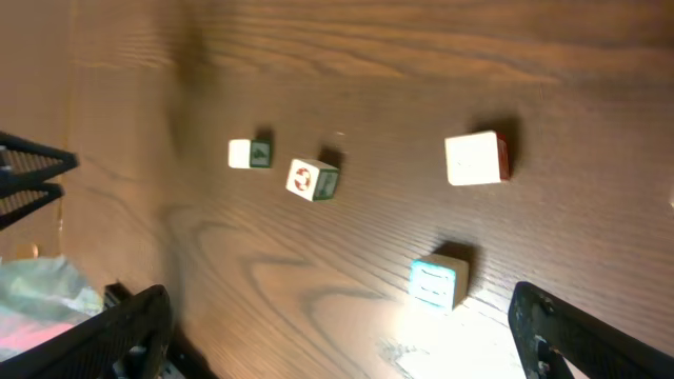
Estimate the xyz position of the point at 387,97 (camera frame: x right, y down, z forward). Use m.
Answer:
(0.044, -0.075, 0.280)

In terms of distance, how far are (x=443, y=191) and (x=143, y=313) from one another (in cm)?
21.3

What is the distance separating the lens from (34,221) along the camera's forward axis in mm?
809

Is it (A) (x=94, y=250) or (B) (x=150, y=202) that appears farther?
(A) (x=94, y=250)

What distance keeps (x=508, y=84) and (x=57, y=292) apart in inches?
43.41

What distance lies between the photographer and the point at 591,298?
198 millimetres

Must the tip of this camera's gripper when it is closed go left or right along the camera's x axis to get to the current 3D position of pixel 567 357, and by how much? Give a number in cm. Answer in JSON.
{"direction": "right", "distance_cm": 5.1}

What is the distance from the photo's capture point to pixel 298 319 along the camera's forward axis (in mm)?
344

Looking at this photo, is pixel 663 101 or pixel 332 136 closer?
pixel 663 101

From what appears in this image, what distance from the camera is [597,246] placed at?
19.6 cm

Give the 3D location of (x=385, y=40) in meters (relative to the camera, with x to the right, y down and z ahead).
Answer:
(0.043, -0.122, 0.281)

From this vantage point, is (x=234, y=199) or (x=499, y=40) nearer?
(x=499, y=40)

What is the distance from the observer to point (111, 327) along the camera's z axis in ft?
0.233

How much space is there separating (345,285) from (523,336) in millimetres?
227

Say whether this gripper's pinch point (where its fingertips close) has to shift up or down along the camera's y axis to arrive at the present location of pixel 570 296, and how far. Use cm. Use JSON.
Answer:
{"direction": "down", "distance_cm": 3.1}

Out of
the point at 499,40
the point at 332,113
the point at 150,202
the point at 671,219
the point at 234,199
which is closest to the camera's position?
the point at 671,219

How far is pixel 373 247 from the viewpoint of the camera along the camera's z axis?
0.949 ft

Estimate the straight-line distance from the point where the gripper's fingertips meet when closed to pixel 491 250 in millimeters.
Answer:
174

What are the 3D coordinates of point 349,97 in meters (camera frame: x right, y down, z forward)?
(0.014, -0.081, 0.304)

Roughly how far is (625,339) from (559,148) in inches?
6.89

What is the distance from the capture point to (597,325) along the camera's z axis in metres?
0.068

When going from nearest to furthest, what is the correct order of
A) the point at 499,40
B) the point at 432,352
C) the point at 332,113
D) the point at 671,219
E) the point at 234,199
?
the point at 671,219 < the point at 499,40 < the point at 432,352 < the point at 332,113 < the point at 234,199

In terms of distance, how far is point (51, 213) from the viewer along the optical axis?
82.9cm

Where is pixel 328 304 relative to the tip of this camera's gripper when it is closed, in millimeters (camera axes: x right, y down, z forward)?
(-5, 74, 225)

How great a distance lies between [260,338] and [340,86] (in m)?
0.284

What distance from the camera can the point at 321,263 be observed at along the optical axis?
32.4 cm

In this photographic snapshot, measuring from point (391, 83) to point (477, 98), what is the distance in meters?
0.071
